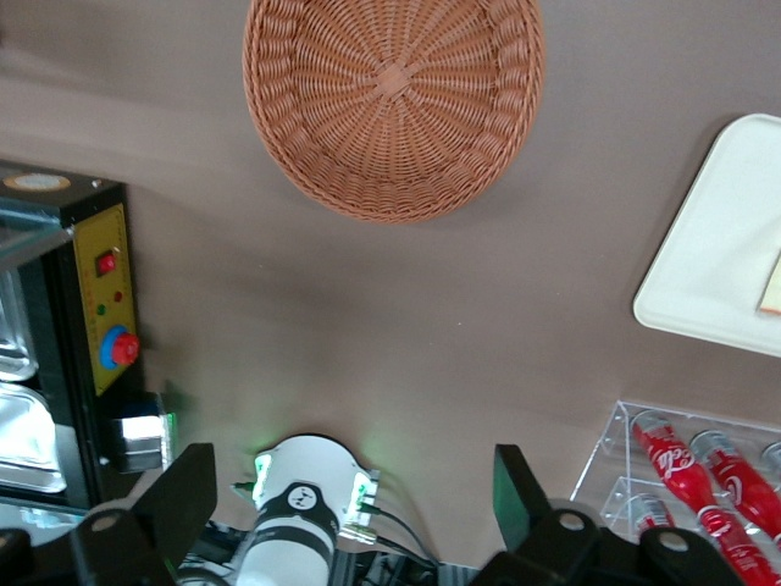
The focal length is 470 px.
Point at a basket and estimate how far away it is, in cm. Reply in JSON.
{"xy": [392, 106], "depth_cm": 51.3}
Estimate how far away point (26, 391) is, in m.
0.592
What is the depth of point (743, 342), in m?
0.619
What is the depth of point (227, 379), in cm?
71.3
